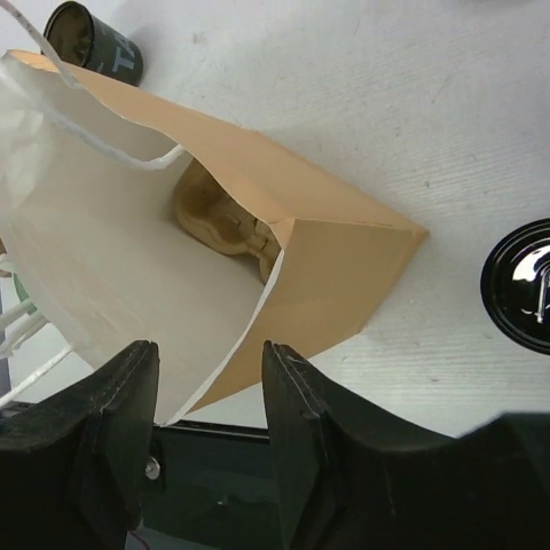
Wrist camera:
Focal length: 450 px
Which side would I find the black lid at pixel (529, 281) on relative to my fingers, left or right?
Right
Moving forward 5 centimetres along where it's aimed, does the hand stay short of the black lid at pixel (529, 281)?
Yes
